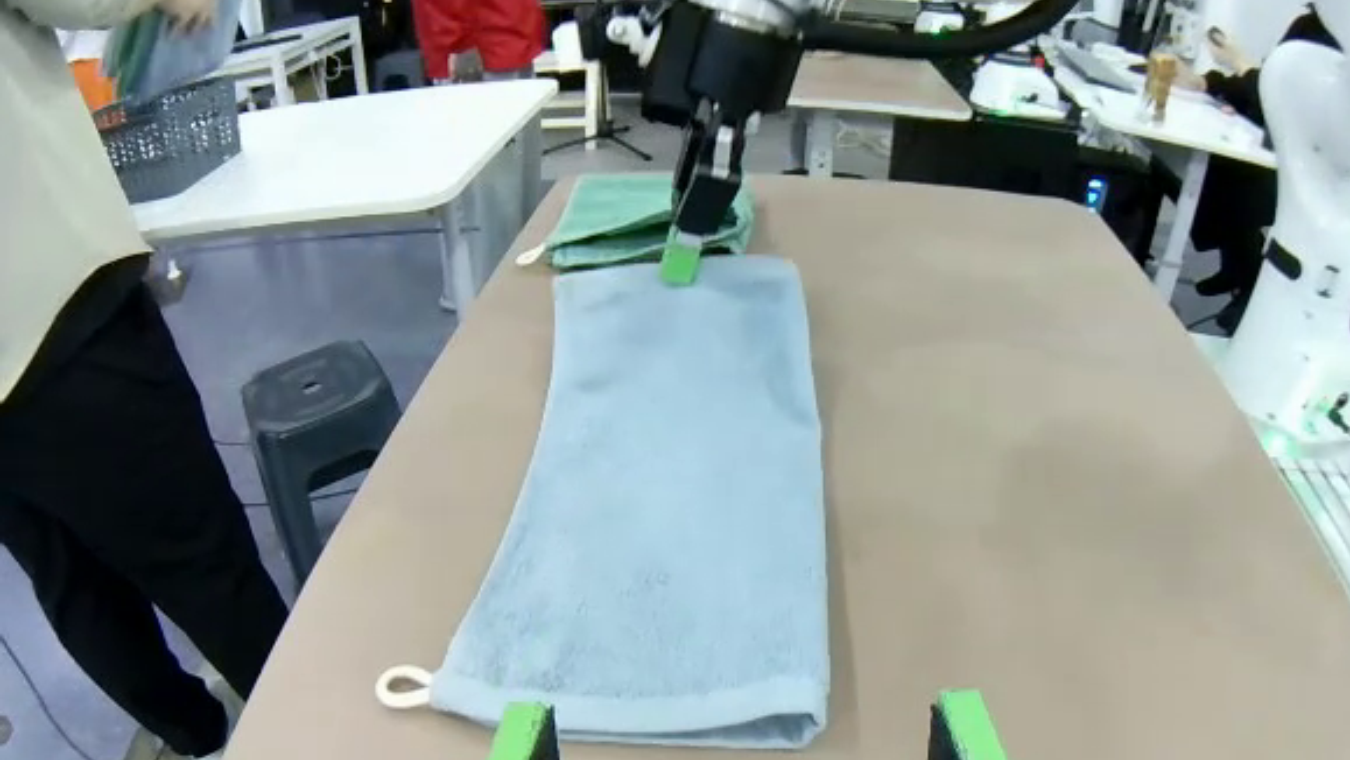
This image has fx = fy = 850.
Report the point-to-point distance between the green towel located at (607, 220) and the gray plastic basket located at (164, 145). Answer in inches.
About 30.6 inches.

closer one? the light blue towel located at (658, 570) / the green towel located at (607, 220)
The light blue towel.

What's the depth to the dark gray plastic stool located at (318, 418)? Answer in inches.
About 51.9 inches.

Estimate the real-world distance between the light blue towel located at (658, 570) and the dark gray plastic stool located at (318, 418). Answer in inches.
About 44.7 inches.

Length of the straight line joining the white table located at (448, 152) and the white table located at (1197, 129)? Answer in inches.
About 62.8 inches.

